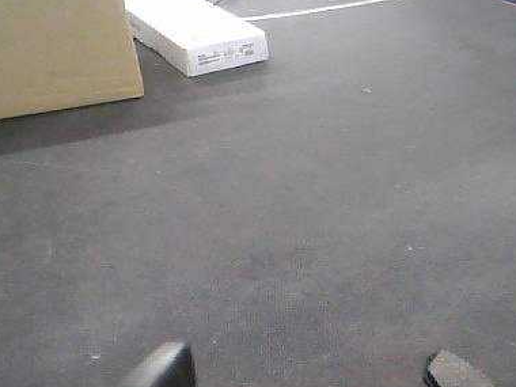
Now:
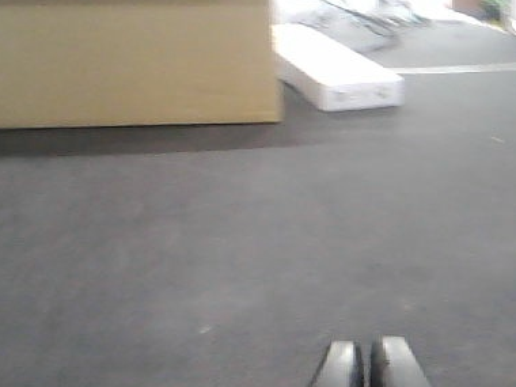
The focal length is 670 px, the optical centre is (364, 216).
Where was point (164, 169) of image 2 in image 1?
[27, 172]
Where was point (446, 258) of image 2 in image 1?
[325, 235]
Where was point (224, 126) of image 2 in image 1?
[85, 110]
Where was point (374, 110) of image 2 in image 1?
[241, 70]
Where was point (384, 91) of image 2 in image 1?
[248, 48]
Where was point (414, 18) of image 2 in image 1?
out of view
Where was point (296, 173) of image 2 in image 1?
[168, 157]
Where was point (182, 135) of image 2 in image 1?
[40, 126]
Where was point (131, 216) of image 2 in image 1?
out of view
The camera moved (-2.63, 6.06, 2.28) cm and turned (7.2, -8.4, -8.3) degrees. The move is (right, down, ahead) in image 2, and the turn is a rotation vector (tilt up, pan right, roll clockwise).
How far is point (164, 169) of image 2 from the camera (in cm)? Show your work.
Match in image 1: (27, 172)
Lens distortion: small
With the camera's turn undone = (27, 172) rotated by (-7.2, 8.4, 8.3) degrees = (147, 218)
Disparity in y = 218 − 169 = 49 px
Pixels from centre = 218 − 216 = 2 px
Depth = (focal length × move down − pixels from centre × move ahead) ÷ disparity = (670 × 6.06 − 2 × 2.28) ÷ 49 = (4060.2 − 4.56) ÷ 49 = 4055.64 ÷ 49 = 82.8 cm
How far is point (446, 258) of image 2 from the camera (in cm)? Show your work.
Match in image 1: (325, 235)
Lens distortion: small
With the camera's turn undone = (325, 235) rotated by (-7.2, 8.4, 8.3) degrees = (415, 321)
Disparity in y = 321 − 258 = 63 px
Pixels from centre = 321 − 216 = 105 px
Depth = (focal length × move down − pixels from centre × move ahead) ÷ disparity = (670 × 6.06 − 105 × 2.28) ÷ 63 = (4060.2 − 239.4) ÷ 63 = 3820.8 ÷ 63 = 60.6 cm
